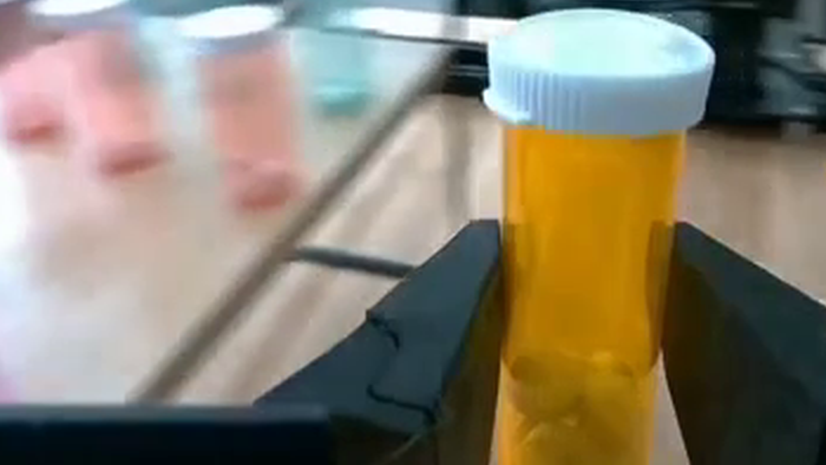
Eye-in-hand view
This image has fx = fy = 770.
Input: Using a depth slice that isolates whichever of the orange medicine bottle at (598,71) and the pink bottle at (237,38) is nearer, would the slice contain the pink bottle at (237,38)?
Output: no
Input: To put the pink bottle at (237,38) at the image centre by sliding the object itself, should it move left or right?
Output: right
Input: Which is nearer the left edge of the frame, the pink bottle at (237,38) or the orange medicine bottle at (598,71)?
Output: the pink bottle
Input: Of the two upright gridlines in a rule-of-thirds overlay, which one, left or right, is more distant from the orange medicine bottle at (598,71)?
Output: left
